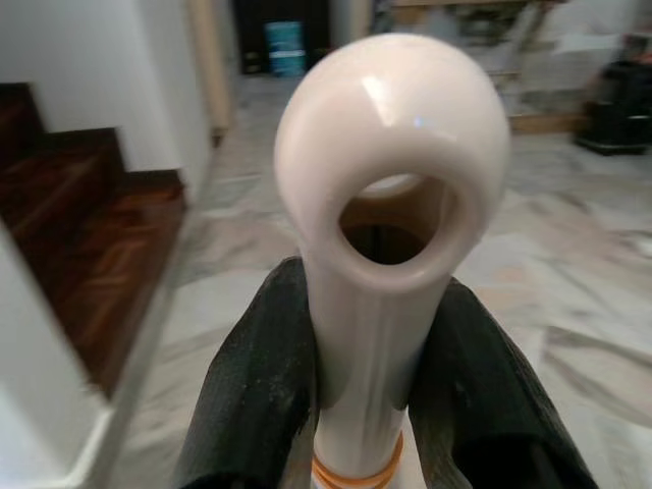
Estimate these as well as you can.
In terms of depth, which comes first from the camera: the surface at (594, 431) or the surface at (333, 374)?
surface at (333, 374)
Report the depth value at the surface at (111, 473). Give it in mm. Leave out the unit.
846
Give me the range from the camera to the surface at (614, 474). Give it in mm. Leave out the unit.
801
